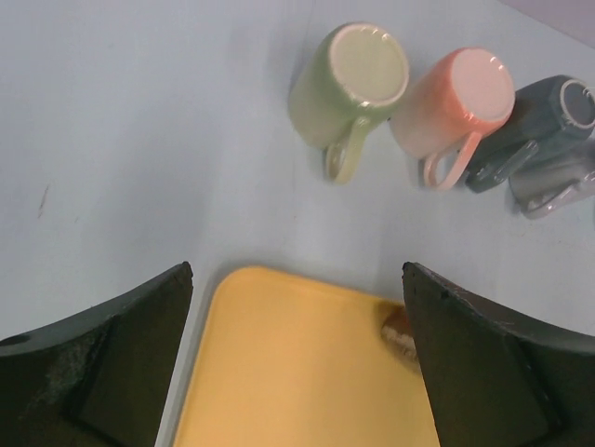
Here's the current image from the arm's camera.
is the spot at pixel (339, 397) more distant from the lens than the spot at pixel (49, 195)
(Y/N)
Y
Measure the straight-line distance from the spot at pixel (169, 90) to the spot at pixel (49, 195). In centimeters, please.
13.1 cm
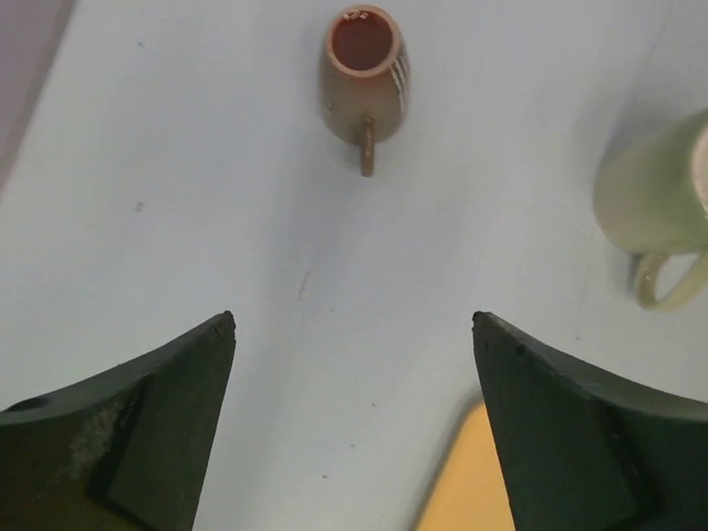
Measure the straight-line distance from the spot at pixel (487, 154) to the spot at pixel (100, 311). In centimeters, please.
31.3 cm
